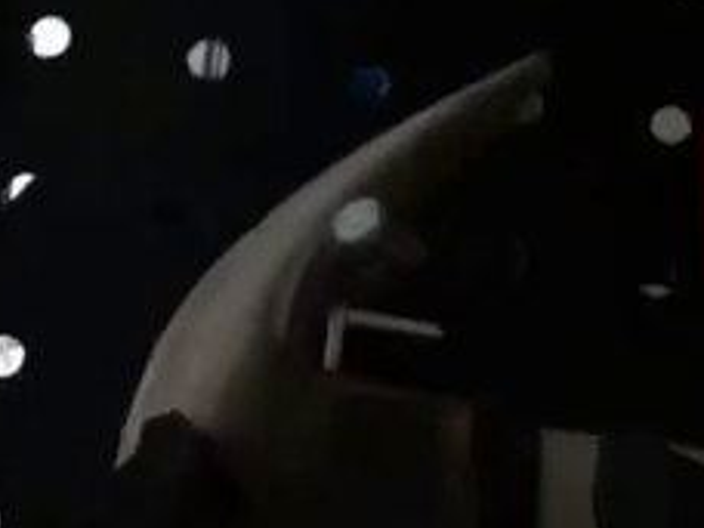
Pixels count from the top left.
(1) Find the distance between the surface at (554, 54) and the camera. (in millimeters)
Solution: 207 millimeters
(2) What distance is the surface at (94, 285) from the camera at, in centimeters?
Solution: 19.7 centimeters
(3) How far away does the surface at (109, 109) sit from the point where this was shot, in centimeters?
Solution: 20.0 centimeters
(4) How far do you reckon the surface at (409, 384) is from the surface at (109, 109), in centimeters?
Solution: 8.1 centimeters
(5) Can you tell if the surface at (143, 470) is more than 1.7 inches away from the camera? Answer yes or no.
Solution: Yes
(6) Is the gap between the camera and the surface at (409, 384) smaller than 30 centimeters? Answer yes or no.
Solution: Yes
